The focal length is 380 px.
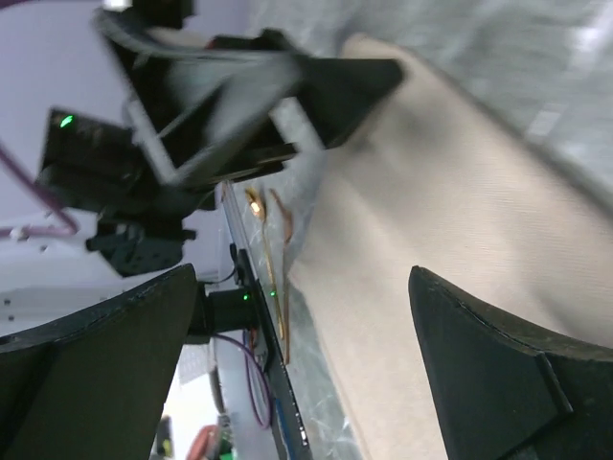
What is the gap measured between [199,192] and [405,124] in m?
0.16

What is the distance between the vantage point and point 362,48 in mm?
257

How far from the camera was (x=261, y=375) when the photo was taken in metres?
0.54

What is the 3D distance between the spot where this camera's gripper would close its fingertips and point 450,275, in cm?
8.6

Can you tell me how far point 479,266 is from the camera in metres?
0.17

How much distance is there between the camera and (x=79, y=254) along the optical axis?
31.0cm

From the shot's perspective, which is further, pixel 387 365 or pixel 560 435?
pixel 387 365

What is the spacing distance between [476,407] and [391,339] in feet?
0.52

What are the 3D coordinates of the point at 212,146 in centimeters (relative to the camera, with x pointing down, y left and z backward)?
(-3.8, 4.7, -17.3)

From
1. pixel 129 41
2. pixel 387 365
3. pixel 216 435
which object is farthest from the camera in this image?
pixel 216 435

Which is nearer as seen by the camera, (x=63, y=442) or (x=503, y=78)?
(x=63, y=442)

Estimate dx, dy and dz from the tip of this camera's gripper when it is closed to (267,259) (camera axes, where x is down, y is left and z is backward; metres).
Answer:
(0.023, 0.055, -0.349)

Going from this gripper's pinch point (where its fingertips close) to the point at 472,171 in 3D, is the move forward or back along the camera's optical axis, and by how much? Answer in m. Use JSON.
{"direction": "forward", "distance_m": 0.025}

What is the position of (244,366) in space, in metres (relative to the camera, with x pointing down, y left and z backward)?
(0.253, 0.126, -0.686)

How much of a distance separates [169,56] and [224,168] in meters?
0.06

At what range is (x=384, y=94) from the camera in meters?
0.22

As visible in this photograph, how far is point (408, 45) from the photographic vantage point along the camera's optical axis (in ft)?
0.70

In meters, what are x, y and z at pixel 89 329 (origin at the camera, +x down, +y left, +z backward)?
(0.023, 0.050, -0.084)

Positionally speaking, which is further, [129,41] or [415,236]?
[415,236]

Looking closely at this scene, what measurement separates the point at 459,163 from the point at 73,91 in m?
0.61

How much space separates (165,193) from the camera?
0.28 m

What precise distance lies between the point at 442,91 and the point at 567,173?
7.8 centimetres

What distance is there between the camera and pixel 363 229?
270 millimetres

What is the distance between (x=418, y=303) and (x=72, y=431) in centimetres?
10.8

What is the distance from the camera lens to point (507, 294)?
0.16 m

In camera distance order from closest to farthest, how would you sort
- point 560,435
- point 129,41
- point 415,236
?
point 560,435, point 129,41, point 415,236

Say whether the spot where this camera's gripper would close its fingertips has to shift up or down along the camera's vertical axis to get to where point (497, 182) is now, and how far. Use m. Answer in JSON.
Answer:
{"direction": "up", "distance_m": 0.038}
